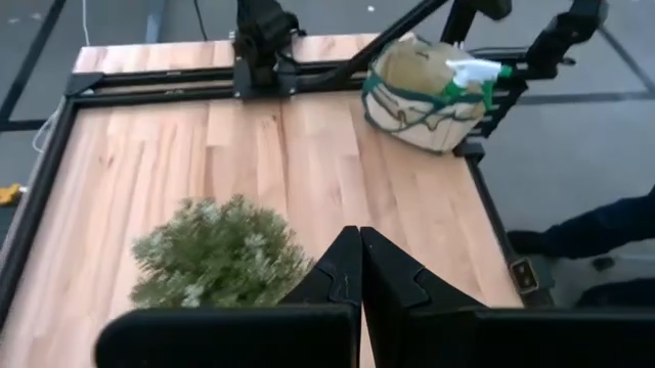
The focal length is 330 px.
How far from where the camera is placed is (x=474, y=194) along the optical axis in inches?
22.94

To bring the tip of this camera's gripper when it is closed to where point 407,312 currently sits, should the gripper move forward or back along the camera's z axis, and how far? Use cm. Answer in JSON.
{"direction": "back", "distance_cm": 5.1}

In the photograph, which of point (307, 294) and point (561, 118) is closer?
point (307, 294)

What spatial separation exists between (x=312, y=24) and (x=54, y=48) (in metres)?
1.585

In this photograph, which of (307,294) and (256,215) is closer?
(307,294)

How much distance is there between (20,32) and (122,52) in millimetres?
2081

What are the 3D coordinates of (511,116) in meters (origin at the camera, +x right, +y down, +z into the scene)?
(1.013, -0.399, 1.843)

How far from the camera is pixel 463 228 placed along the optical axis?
548mm

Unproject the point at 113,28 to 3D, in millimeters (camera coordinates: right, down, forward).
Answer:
(-1369, -1004, 2066)

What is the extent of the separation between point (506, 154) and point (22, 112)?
253.3cm

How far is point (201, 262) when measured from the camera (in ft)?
0.951

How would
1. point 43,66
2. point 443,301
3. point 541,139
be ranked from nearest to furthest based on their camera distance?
point 443,301, point 541,139, point 43,66

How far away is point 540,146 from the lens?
1737 millimetres

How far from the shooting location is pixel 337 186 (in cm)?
57.7

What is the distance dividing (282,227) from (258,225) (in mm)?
29

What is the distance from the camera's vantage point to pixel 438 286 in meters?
0.066

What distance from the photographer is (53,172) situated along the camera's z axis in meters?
0.562

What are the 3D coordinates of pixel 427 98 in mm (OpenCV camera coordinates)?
(148, -135, 505)

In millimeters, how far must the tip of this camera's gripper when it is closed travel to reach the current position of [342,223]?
434

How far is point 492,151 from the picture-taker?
5.576ft

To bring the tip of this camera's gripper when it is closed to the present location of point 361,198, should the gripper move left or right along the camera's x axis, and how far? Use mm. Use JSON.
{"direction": "right", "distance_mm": 44}

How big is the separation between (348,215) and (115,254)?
365 mm

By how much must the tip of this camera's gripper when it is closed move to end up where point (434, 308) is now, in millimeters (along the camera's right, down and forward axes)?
(8, 2, -52)

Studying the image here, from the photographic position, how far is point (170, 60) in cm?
71.4

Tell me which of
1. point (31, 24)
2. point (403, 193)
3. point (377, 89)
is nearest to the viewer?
point (377, 89)

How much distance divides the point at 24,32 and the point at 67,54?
1.270 ft
